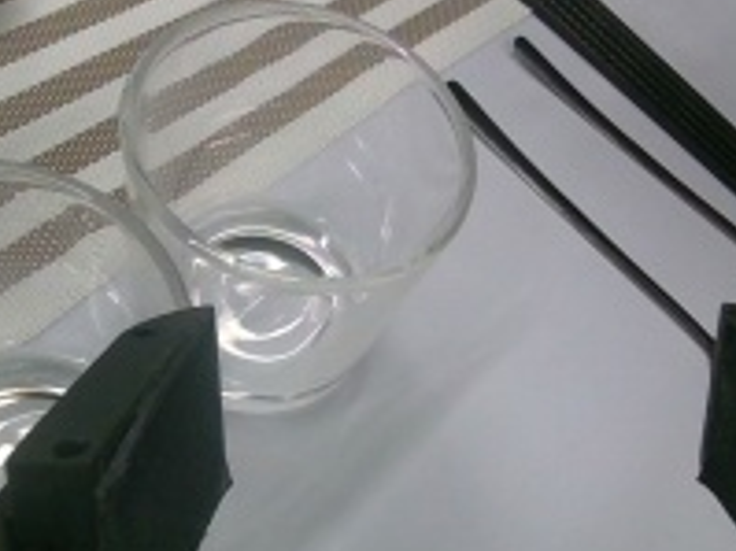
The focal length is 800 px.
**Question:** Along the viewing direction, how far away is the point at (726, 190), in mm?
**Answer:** ~317 millimetres.

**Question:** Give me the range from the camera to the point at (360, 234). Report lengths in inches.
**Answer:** ~9.7 inches.

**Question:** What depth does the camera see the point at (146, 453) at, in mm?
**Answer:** ~75 millimetres.

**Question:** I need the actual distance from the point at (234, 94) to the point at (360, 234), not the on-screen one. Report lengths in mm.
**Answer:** ~58 millimetres.

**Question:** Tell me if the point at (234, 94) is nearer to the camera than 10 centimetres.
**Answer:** Nope.

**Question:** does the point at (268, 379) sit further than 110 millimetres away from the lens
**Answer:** Yep.

